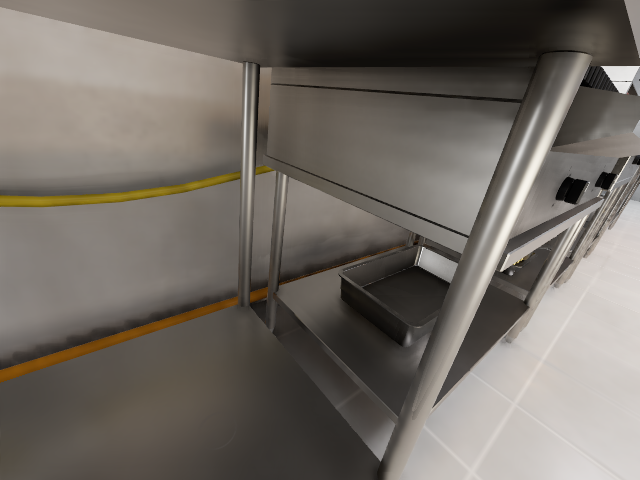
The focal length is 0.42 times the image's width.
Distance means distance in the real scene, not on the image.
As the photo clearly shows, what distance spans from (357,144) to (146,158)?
1.869ft

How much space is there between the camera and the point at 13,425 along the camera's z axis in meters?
0.512

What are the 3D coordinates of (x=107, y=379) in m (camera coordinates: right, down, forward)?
(-0.459, 0.301, 0.614)

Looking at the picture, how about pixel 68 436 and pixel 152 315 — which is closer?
pixel 68 436

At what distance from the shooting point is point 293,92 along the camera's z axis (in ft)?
2.176

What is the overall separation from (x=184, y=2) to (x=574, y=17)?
0.306 meters

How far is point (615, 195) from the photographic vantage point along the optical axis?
1.577 meters

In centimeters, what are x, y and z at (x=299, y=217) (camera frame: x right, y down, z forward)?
(-8.5, -9.3, 117.9)

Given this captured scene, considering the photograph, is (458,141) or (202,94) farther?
(202,94)

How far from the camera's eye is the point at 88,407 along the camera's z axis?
55.7 centimetres

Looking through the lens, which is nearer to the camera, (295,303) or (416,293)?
(295,303)

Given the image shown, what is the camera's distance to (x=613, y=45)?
0.209m

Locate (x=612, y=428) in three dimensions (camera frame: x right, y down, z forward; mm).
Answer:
(933, 601, 906)

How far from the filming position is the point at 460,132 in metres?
0.399

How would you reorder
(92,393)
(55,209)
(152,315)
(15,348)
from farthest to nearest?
(152,315) → (15,348) → (55,209) → (92,393)

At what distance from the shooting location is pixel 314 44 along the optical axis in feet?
1.161

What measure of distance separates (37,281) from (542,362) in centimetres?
169.4

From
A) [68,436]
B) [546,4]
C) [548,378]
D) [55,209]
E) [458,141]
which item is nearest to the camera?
[546,4]

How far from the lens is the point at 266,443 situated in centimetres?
54.2

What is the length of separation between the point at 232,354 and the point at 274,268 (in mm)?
302

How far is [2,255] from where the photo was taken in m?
0.648

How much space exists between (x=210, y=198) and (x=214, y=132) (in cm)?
20.1

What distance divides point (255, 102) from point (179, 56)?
25.1 cm
